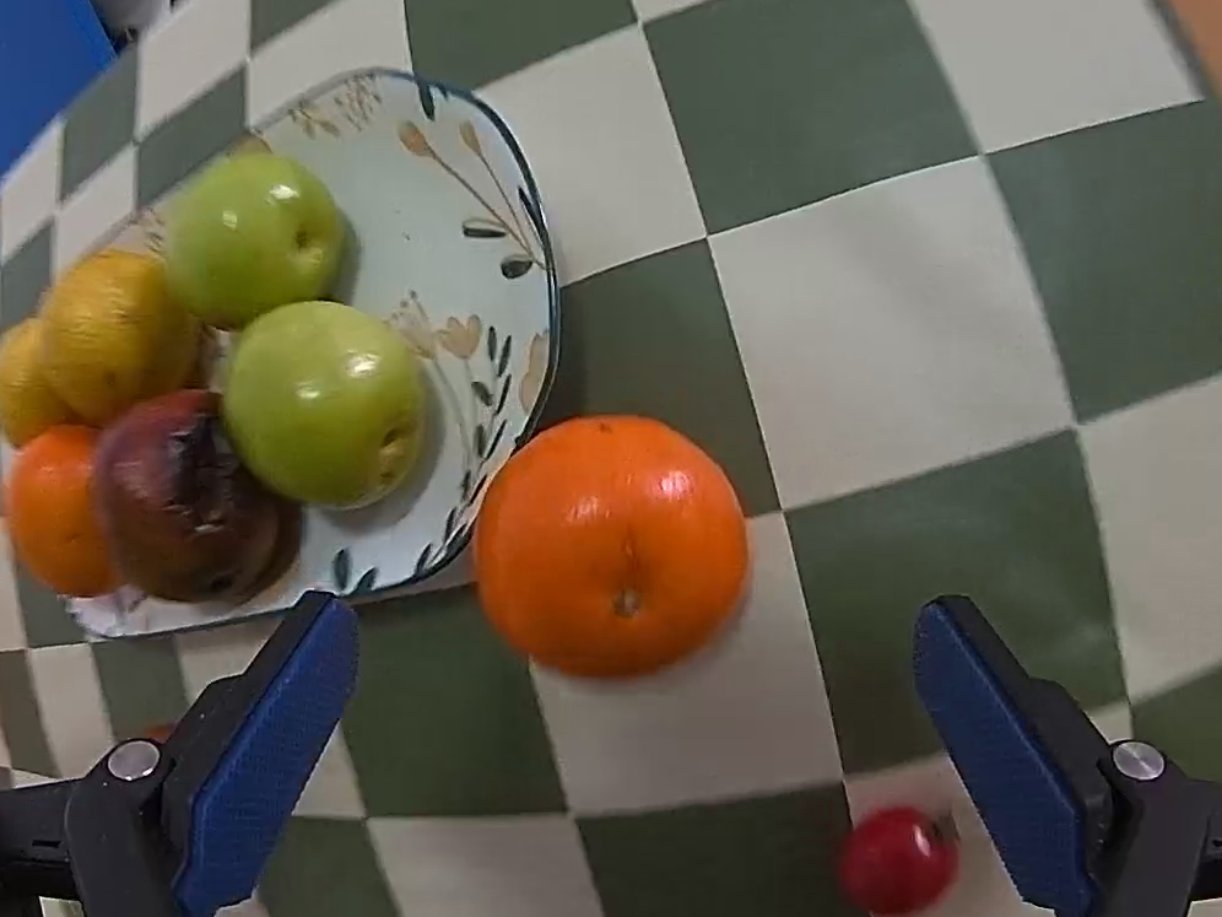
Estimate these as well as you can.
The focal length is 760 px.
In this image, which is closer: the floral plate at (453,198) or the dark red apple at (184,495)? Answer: dark red apple
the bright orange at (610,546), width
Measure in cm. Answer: 6.0
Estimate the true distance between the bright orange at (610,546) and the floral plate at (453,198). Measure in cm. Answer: 11.8
